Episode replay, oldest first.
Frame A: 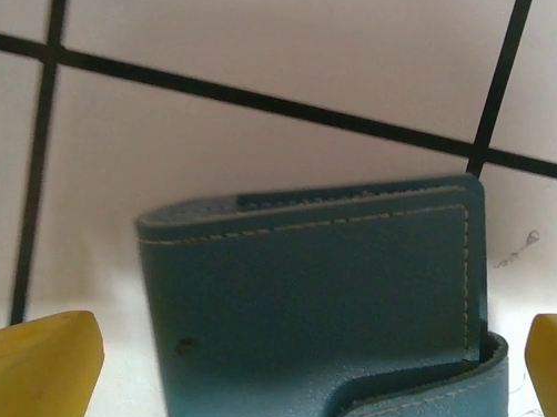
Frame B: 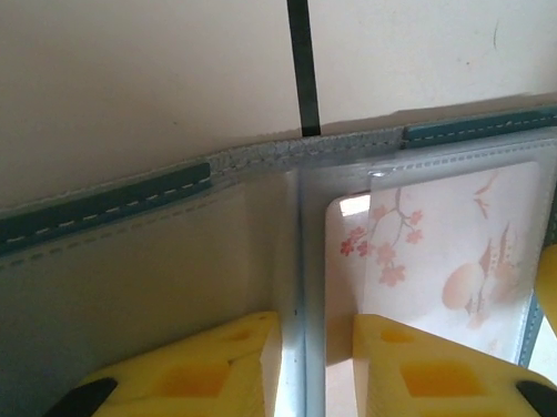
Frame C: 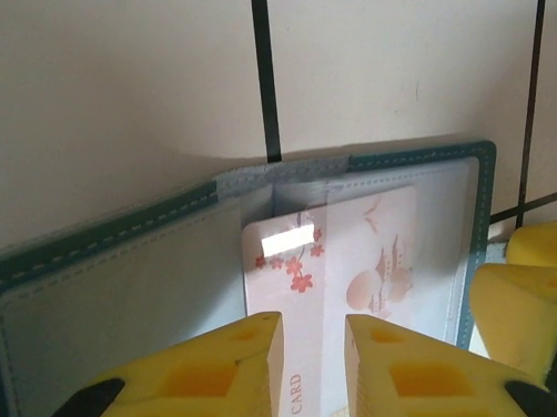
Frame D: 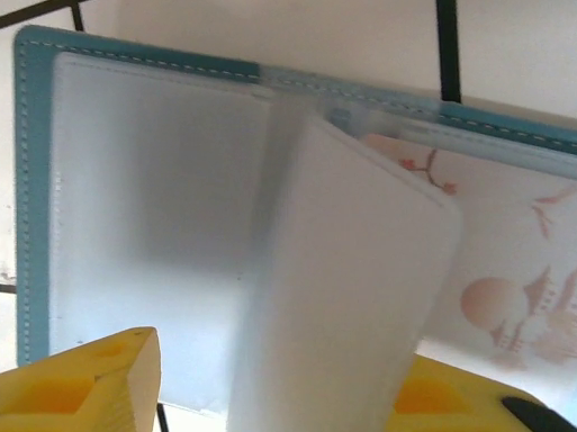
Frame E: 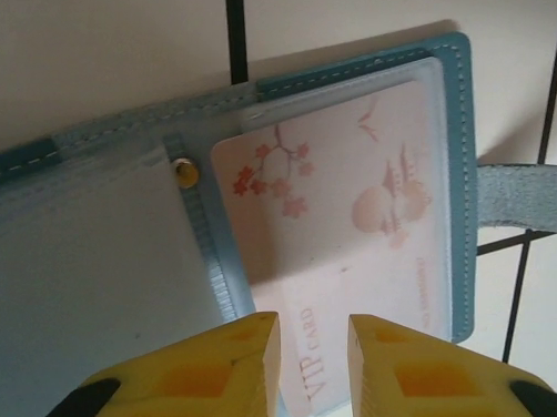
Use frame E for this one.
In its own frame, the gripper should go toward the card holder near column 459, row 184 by four centimetres right and one centimetre up.
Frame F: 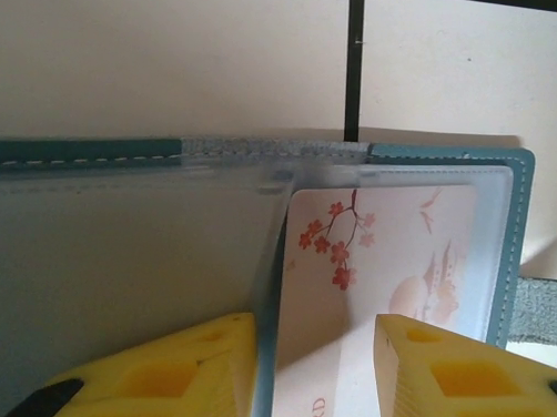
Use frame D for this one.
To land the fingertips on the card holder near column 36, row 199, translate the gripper seven centimetres left, zero centimetres up and six centimetres forward.
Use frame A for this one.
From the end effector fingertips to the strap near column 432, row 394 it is three centimetres.
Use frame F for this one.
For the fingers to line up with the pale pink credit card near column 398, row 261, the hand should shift two centimetres right.
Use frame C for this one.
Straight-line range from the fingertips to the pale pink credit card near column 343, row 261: four centimetres.
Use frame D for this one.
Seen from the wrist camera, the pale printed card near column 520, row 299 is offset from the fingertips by six centimetres right.
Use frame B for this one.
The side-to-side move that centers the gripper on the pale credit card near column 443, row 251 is three centimetres right.
